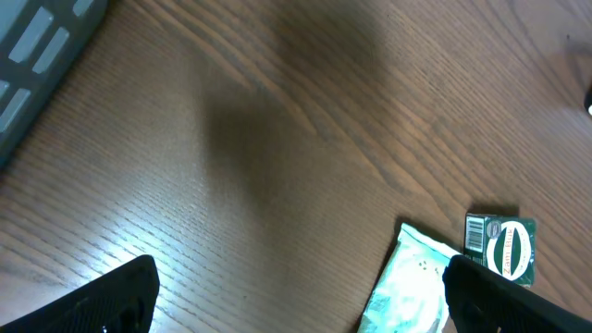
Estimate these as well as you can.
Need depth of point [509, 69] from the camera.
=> About 0.304 m.
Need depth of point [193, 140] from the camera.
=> About 0.221 m.
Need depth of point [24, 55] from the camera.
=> About 0.132 m.
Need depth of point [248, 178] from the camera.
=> About 0.232 m.
